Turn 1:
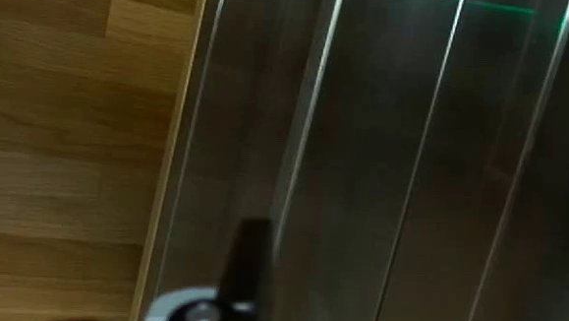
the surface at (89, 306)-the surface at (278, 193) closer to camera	surface at (278, 193)
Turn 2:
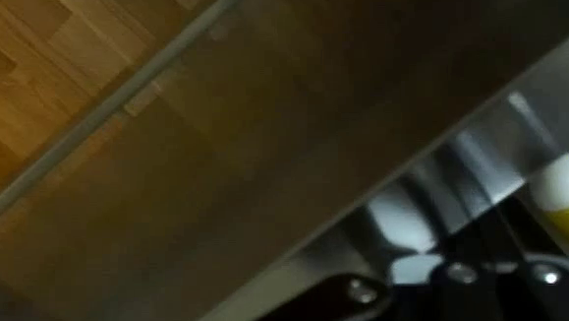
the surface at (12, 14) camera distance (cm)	98.4
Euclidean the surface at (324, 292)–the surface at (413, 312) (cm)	1.7
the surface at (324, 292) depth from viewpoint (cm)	12.0
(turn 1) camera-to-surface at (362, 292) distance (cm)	43.5
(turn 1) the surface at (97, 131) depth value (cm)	99.0
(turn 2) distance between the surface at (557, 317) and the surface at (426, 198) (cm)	4.2
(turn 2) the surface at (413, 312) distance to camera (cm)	12.4
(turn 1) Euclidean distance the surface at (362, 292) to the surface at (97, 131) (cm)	64.2
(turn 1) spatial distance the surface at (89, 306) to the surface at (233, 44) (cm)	53.8
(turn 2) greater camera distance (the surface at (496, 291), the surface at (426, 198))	surface at (426, 198)
